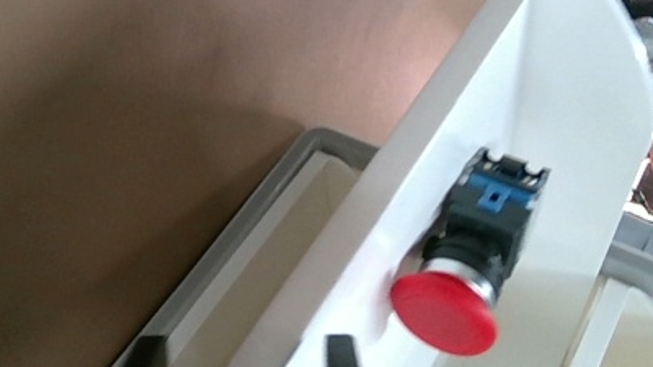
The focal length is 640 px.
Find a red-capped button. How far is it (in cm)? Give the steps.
Pixel: (448, 315)
Edges: (407, 276), (482, 351)
Size in pixels = sqrt((482 - 407)^2 + (351 - 276)^2) = 106 px
Physical size ≈ 4.0 cm
Depth = focal length * physical size / size in pixels = 640 * 4.0 / 106 = 24.2 cm
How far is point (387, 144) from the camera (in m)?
0.195
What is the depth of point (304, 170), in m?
0.436
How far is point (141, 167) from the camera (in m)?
0.323
